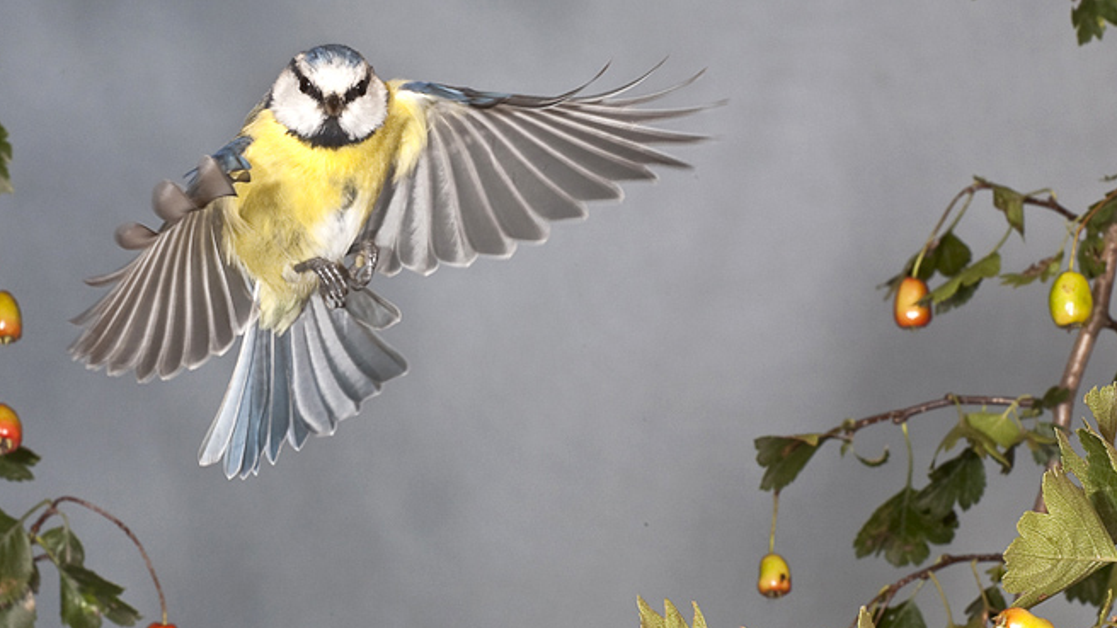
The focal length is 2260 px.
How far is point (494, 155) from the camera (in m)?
0.561
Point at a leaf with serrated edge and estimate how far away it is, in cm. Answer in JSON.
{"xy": [1056, 543], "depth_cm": 42.7}
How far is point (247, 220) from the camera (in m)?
0.528
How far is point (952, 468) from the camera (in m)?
0.676
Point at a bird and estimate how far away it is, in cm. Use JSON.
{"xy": [346, 228], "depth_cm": 53.1}
